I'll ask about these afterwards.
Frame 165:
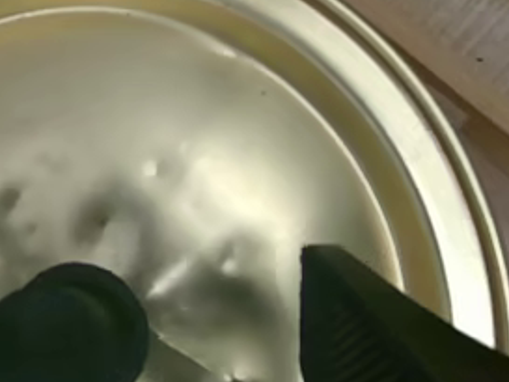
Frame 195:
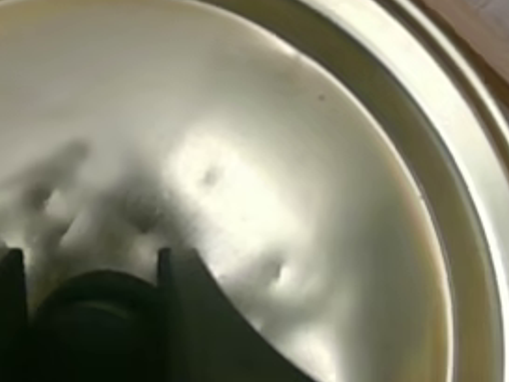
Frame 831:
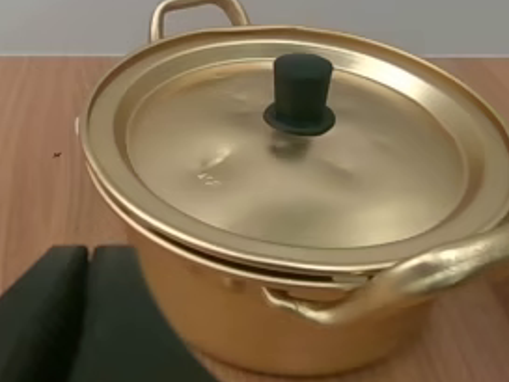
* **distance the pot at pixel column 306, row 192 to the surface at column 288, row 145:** 2.4cm
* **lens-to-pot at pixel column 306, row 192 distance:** 26.0cm
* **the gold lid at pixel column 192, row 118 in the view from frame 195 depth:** 14.1cm
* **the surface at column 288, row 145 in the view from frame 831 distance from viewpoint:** 27.5cm
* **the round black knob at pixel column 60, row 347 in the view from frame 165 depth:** 11.6cm
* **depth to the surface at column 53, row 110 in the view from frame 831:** 42.2cm
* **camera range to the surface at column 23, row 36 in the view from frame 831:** 46.5cm
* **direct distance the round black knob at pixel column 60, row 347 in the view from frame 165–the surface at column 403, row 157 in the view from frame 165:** 7.6cm
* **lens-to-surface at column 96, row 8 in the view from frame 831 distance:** 46.0cm
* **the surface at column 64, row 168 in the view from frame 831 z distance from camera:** 37.9cm
